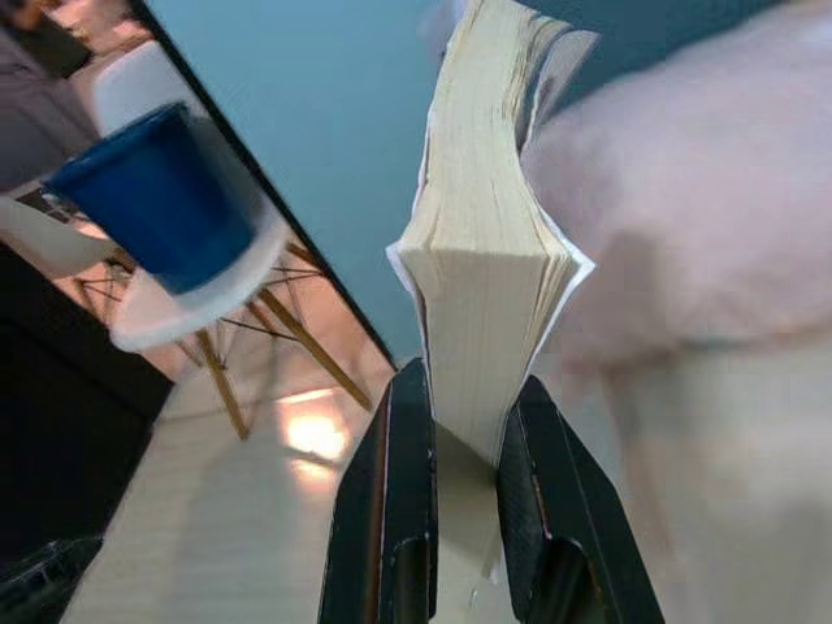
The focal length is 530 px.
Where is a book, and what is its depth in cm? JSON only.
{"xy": [489, 269], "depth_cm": 7.1}
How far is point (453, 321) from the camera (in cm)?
7.4
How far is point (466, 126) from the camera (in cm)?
9.7
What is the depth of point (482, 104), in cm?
10.4
